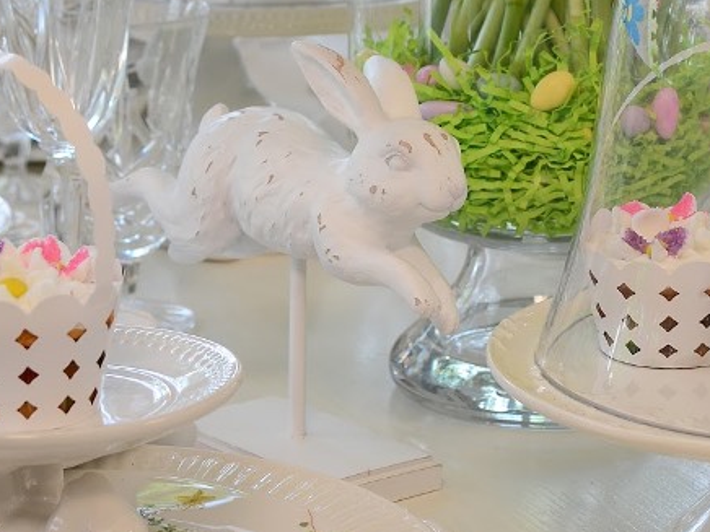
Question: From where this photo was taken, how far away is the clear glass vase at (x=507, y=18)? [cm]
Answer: Somewhere near 128.7 cm.

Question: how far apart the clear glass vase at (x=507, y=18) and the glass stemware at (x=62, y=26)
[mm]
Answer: Looks like 204 mm.

